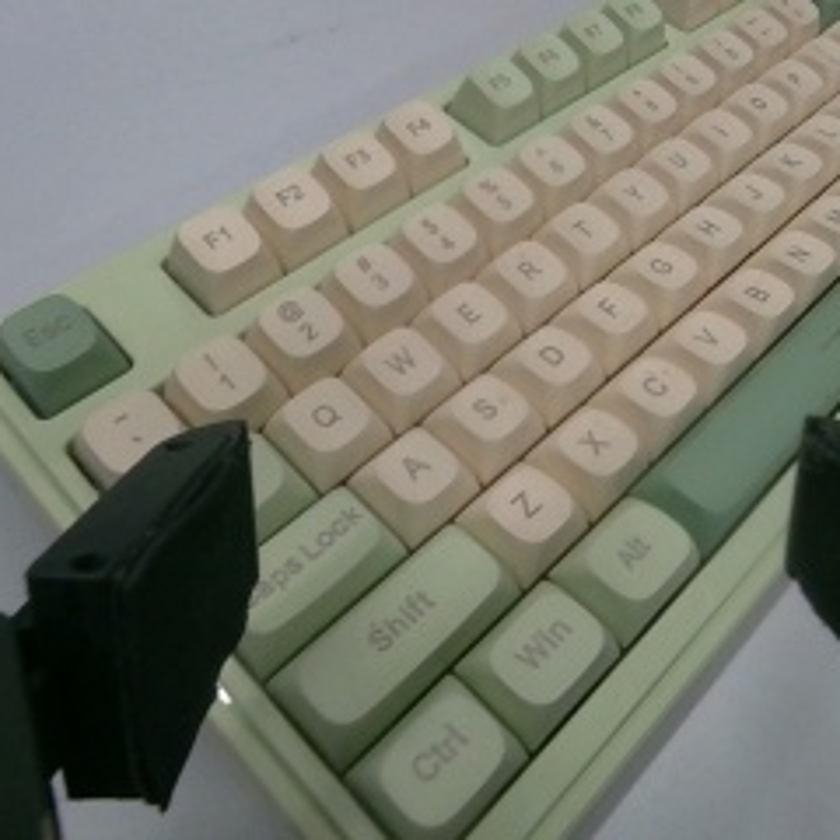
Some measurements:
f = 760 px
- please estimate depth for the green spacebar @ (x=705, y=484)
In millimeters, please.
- The green spacebar @ (x=705, y=484) is at a depth of 141 millimeters.
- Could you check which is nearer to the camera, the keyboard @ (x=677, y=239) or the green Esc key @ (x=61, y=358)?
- When the keyboard @ (x=677, y=239) and the green Esc key @ (x=61, y=358) are compared by distance to the camera, the closer is the green Esc key.
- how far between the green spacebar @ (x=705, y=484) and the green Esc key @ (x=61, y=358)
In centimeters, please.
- As the crow flies, the green spacebar @ (x=705, y=484) to the green Esc key @ (x=61, y=358) is 12.1 centimeters.
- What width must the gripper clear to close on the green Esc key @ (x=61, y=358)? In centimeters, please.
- The green Esc key @ (x=61, y=358) is roughly 1.8 centimeters across.
